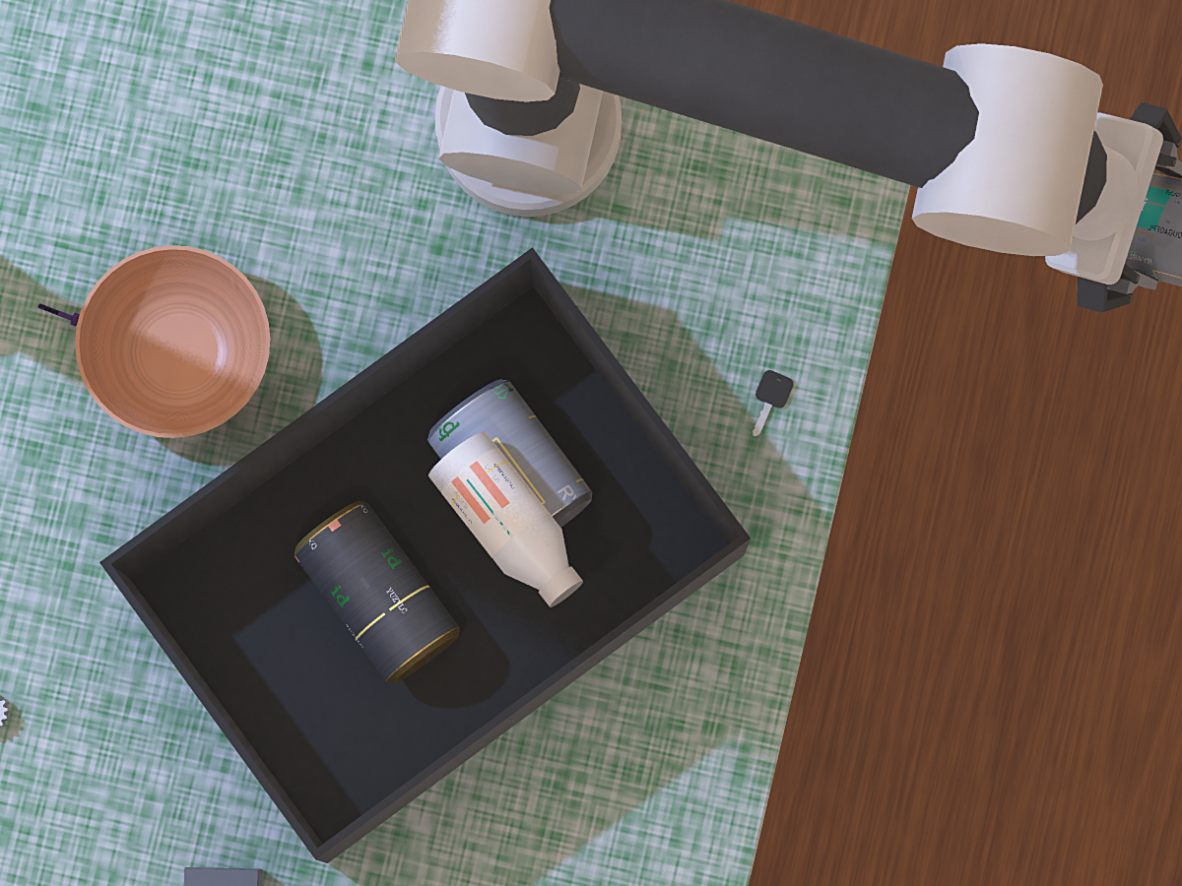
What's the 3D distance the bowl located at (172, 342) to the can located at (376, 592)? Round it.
Roughly 26 centimeters.

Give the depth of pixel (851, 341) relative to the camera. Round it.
About 281 centimeters from the camera.

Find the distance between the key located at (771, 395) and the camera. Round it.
It's about 280 centimeters away.

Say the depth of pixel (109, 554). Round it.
Pixel (109, 554) sits about 266 centimeters away.

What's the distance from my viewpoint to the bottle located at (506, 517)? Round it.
Estimated at 266 centimeters.

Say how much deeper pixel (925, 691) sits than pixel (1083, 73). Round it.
It's 125 centimeters farther away.

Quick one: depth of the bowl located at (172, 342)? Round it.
The bowl located at (172, 342) sits about 280 centimeters away.

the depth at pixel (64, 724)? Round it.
Pixel (64, 724) sits about 277 centimeters away.

